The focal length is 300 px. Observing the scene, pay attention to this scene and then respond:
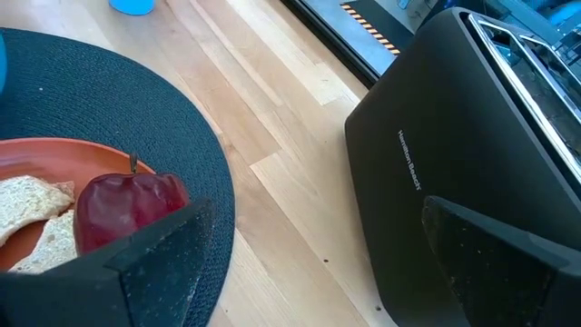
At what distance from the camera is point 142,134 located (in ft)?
0.92

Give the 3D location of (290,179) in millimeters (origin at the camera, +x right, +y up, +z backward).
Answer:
(1, -17, -311)

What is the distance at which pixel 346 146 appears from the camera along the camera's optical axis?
363mm

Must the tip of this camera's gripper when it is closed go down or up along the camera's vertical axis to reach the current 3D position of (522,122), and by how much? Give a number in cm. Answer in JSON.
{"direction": "up", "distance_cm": 4.3}

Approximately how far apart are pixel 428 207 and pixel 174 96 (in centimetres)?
28.5

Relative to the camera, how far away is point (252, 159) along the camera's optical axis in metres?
0.31

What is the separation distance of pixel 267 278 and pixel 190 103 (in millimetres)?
197

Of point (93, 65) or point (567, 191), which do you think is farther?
point (93, 65)

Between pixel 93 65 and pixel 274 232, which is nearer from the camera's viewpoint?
pixel 274 232

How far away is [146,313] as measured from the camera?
0.07 metres

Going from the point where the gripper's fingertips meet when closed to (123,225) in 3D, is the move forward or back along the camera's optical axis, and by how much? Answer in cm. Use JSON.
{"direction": "forward", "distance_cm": 5.5}

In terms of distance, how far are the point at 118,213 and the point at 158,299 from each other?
0.12 metres

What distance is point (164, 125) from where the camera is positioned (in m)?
0.29

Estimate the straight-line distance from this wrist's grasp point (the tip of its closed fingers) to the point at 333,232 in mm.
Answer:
194

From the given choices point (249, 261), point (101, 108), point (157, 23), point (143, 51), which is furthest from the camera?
point (157, 23)

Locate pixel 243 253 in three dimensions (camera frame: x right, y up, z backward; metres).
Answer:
(-0.039, -0.078, -0.254)

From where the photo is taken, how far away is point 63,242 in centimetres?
19.3

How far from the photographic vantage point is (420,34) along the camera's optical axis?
0.25 metres

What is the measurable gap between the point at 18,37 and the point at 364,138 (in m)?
0.36

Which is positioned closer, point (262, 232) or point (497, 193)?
point (497, 193)

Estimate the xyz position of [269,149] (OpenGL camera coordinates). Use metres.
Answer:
(-0.022, 0.015, -0.324)

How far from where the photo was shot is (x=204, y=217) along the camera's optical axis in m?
0.10

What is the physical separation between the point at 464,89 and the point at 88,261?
228 mm

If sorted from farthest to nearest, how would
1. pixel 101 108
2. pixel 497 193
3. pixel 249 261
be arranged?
pixel 101 108, pixel 249 261, pixel 497 193

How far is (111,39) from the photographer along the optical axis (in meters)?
0.34

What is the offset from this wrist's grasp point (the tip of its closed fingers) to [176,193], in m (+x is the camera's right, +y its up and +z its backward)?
(-0.084, -0.002, -0.084)

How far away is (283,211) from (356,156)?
0.340ft
